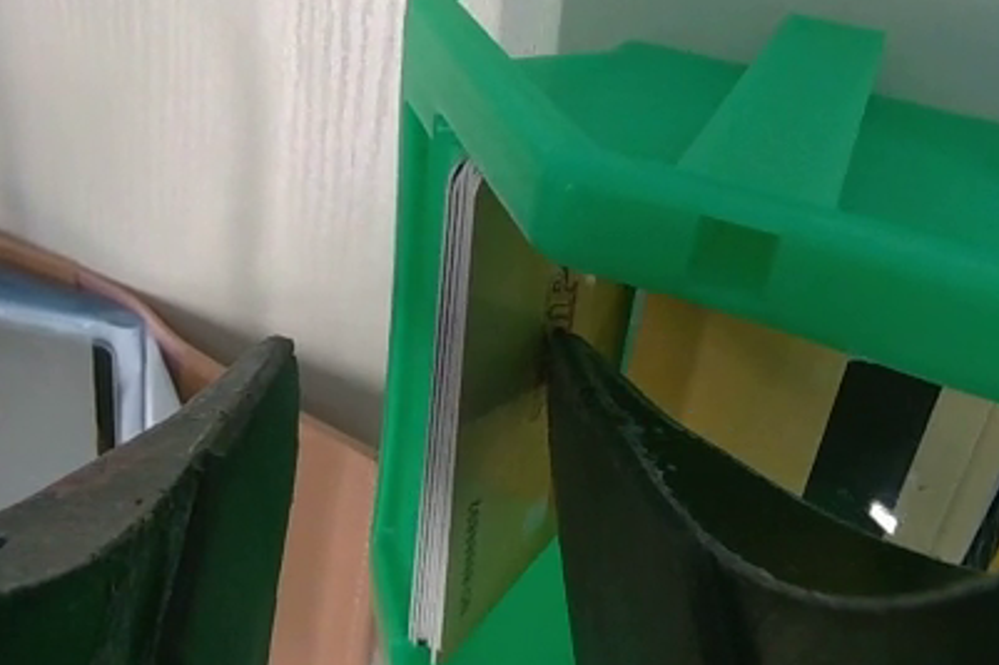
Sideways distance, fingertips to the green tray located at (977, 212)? The arm's lateral step to align the jaws with the green tray is 6.3 cm right.
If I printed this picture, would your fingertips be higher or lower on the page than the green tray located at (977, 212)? The fingertips are lower in the picture.
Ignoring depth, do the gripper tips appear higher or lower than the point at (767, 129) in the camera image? The gripper tips are lower in the camera image.
